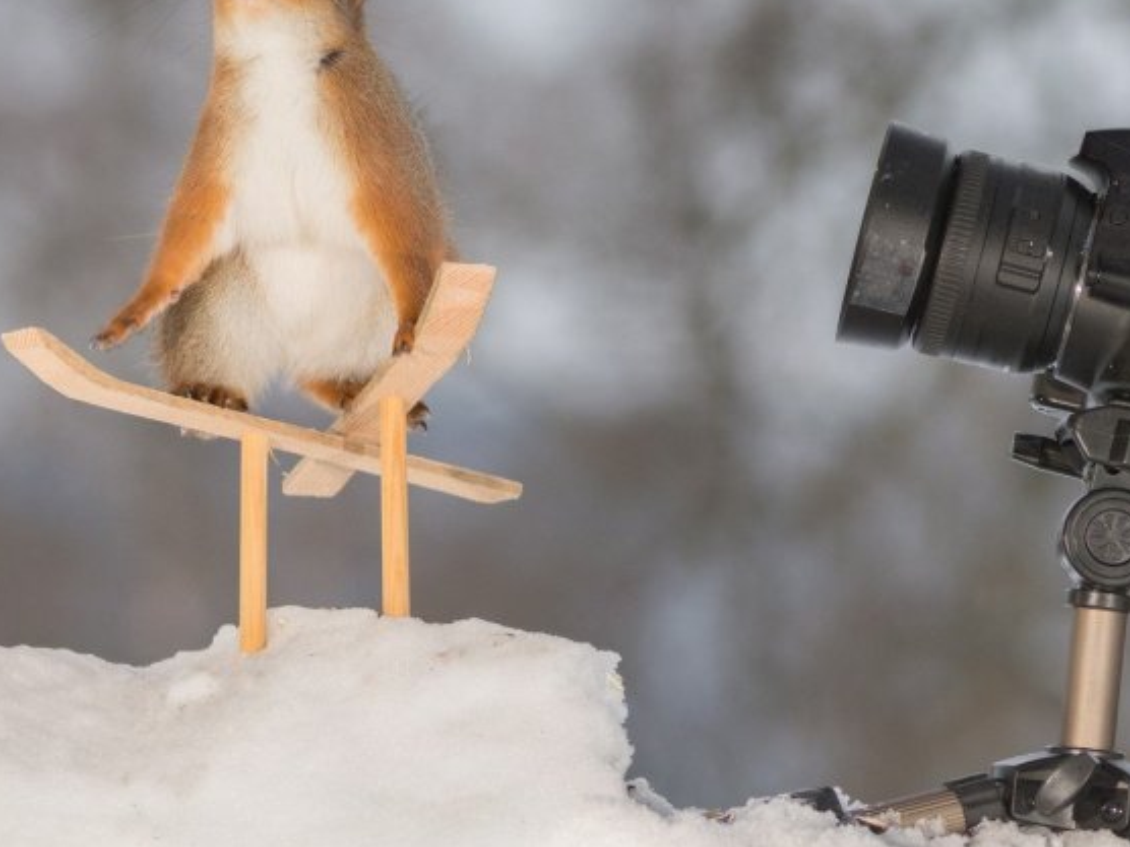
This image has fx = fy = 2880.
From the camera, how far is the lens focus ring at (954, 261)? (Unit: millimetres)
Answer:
That's 936mm.
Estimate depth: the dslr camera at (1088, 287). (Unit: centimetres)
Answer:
The dslr camera at (1088, 287) sits about 93.5cm away.
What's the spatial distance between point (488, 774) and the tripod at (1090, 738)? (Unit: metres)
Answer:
Around 0.198m.
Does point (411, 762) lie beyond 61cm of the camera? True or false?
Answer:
True
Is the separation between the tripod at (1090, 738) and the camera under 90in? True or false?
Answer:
True
